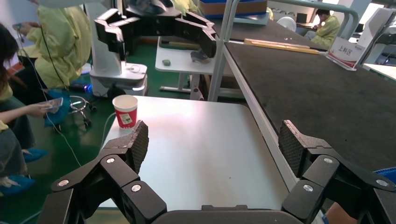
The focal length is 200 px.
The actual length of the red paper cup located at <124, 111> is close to 126 mm.
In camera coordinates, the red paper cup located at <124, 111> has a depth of 702 mm.
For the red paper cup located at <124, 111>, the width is 72 mm.
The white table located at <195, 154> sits 685 mm from the camera.
